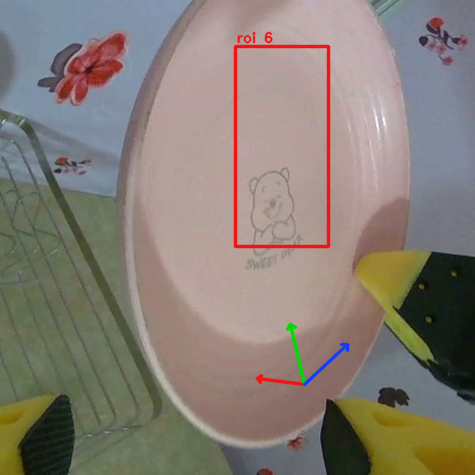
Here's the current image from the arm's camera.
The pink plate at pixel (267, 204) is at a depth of eight inches.
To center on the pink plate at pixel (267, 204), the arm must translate right.
